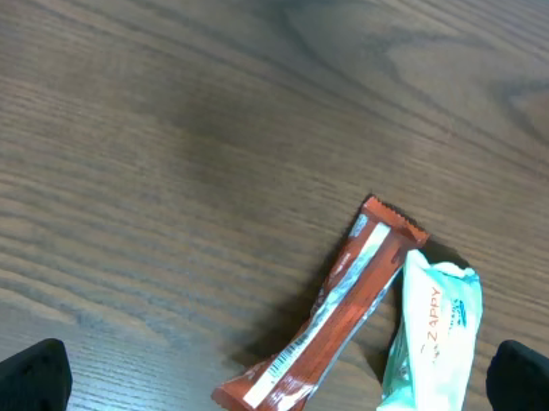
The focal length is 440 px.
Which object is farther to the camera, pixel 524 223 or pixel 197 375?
pixel 524 223

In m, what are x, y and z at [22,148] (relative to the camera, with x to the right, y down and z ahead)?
(-0.164, -0.037, 0.284)

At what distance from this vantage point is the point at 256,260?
0.987 ft

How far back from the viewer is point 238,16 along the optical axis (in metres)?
0.32

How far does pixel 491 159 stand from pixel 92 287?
0.31 metres

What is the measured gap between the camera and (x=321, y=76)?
0.33 meters

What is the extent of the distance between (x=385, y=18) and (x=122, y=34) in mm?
200

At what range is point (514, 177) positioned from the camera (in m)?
0.35

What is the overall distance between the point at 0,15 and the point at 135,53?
0.297 feet

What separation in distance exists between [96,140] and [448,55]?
0.908ft

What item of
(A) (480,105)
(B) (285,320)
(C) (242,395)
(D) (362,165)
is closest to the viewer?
(C) (242,395)

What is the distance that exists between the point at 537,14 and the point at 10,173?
43.2 centimetres

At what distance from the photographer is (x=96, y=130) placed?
29.5 centimetres

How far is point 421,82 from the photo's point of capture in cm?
34.3

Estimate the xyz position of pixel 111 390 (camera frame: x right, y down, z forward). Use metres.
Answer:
(-0.102, 0.116, 0.273)

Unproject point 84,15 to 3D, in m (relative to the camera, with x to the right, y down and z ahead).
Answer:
(-0.132, -0.132, 0.304)

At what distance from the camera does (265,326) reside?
0.29m

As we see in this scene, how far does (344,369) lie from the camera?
0.986 ft

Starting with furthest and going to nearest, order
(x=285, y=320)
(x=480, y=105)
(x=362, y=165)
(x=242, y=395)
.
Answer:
(x=480, y=105), (x=362, y=165), (x=285, y=320), (x=242, y=395)

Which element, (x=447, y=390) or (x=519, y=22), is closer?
(x=447, y=390)

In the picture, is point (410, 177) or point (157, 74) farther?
point (410, 177)

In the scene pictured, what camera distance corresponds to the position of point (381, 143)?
1.082ft

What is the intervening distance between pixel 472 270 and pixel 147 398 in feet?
0.78
